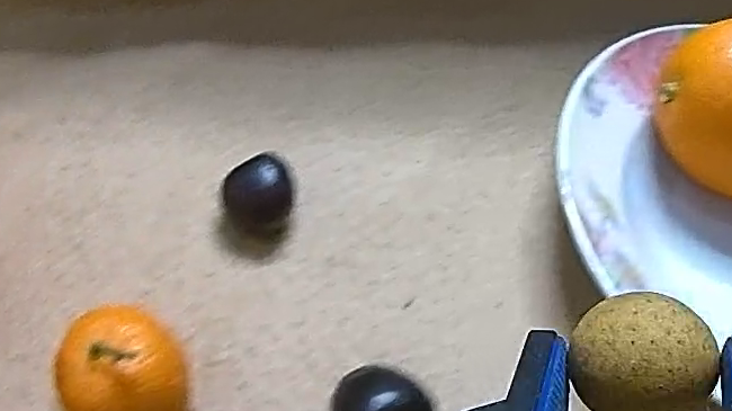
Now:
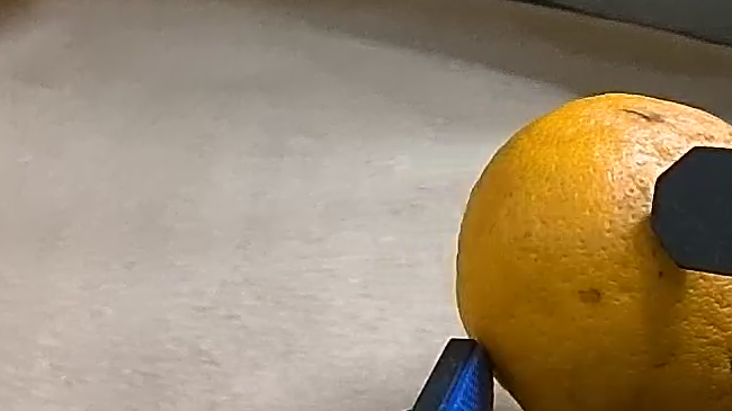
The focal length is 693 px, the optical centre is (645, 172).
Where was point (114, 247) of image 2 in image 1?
out of view
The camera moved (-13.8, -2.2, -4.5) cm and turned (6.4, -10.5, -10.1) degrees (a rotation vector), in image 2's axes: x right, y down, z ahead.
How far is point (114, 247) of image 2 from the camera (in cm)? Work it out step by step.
Same point in image 1: out of view, so can't triangulate
Depth ≈ 15.7 cm
